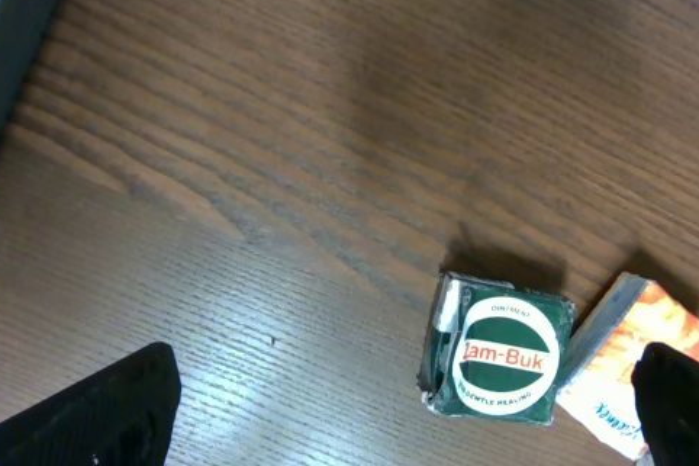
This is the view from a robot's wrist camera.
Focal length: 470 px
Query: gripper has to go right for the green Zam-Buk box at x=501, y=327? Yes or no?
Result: Yes
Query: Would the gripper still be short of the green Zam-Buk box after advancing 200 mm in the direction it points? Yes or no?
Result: No
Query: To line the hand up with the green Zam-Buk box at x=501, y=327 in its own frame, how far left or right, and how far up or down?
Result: Right 46 mm / down 72 mm
